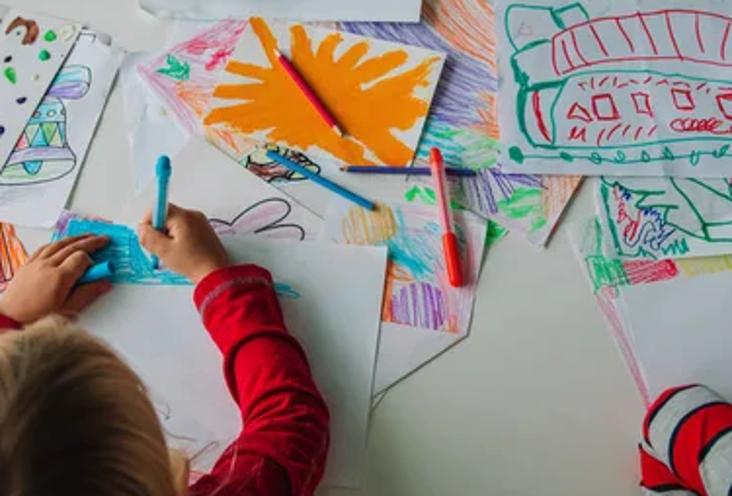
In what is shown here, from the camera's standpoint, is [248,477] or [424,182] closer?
[248,477]

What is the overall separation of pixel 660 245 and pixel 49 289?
53 cm

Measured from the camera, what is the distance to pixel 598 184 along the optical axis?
83cm

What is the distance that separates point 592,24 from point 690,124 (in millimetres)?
145

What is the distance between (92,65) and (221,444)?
41cm

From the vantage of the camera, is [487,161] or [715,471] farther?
[487,161]

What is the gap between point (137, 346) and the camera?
30.4 inches

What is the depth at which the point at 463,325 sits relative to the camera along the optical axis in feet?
2.54

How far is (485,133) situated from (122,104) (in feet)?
1.16

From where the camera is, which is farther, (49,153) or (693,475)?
(49,153)

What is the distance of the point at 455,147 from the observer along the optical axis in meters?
0.85

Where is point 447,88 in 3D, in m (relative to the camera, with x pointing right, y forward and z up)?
(0.08, 0.88, 0.16)

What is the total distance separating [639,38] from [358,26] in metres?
0.29

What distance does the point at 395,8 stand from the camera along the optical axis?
3.02 feet

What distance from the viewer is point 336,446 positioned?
74 centimetres

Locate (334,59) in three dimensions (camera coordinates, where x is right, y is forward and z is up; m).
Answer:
(-0.03, 0.89, 0.19)

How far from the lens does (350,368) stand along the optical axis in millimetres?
764

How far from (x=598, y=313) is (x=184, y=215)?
0.37 m

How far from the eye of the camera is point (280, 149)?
2.79 feet

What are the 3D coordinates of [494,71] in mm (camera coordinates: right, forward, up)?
(128, 887, 176)

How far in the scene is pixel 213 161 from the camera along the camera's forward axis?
85cm
